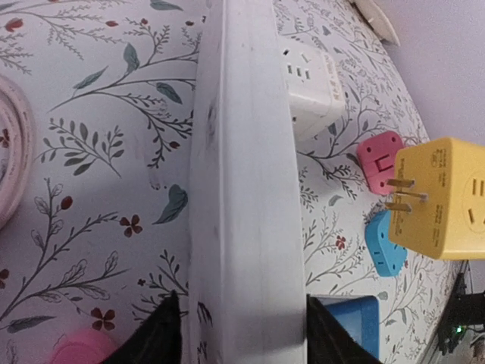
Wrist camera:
the move, not forward, that aims the claw at the pink plug at pixel (377, 151)? (in mm)

Right 148 mm and up 6 mm

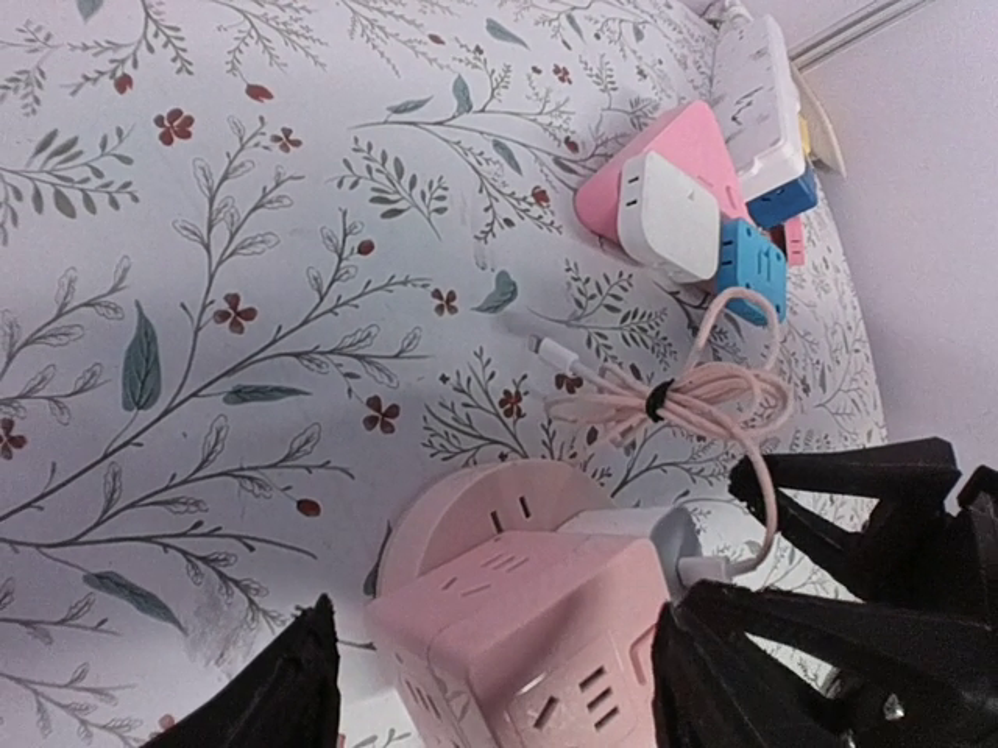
the move, not forward, that aims the claw at the white adapter at pixel (666, 211)? (in mm)

Right 82 mm and up 52 mm

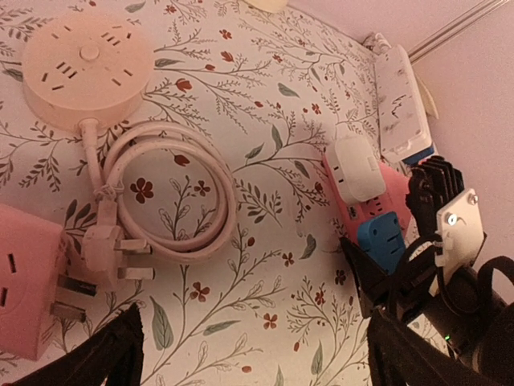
the move, not forward, that aims the claw at the plug at pixel (33, 241)? (in mm)

Left 89 mm and up 32 mm

